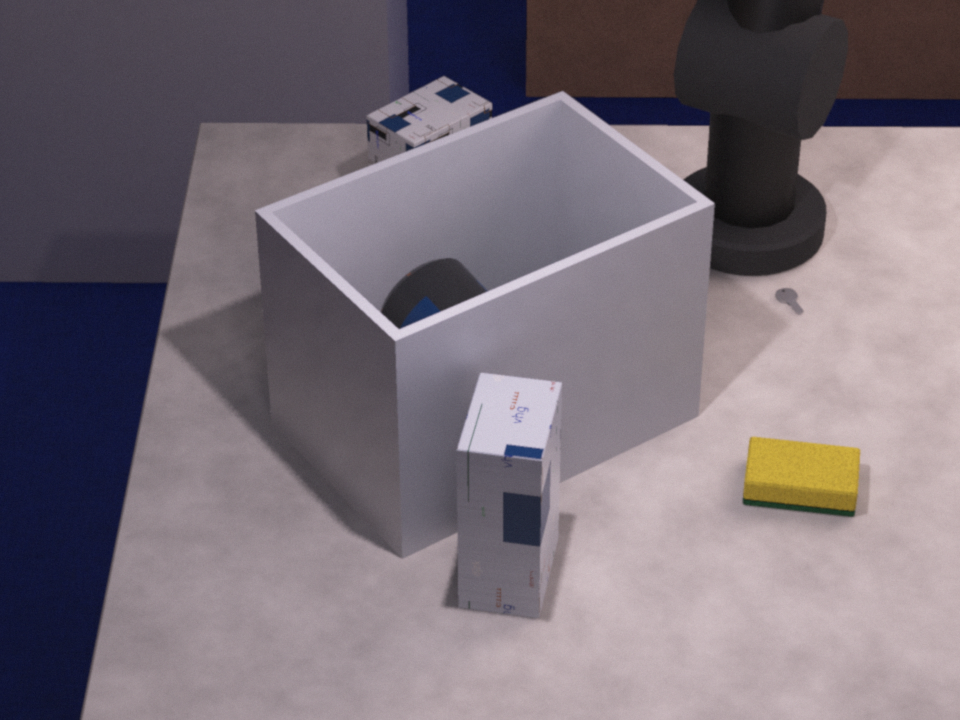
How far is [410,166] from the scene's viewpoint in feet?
6.111

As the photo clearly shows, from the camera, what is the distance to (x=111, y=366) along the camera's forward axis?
10.617ft

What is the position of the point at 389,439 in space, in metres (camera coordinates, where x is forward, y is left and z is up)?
(1.748, 0.069, -0.060)

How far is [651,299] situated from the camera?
1824 mm

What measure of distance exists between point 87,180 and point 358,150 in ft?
3.611

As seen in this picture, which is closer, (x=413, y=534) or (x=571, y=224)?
(x=413, y=534)

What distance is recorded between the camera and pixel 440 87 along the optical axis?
2.048 m

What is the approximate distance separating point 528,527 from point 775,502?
252 mm

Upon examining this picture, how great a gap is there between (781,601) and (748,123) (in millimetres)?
469

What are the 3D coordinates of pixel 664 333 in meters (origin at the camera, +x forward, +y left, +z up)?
(1.858, -0.149, 0.021)

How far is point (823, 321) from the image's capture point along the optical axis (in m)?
2.046

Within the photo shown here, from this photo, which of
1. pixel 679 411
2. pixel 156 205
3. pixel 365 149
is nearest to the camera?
pixel 679 411

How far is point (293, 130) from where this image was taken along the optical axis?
2.287 meters

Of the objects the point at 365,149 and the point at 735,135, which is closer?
the point at 735,135

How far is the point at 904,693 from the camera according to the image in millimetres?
1701

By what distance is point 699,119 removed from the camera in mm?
3722

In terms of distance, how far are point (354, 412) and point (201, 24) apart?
1435 mm
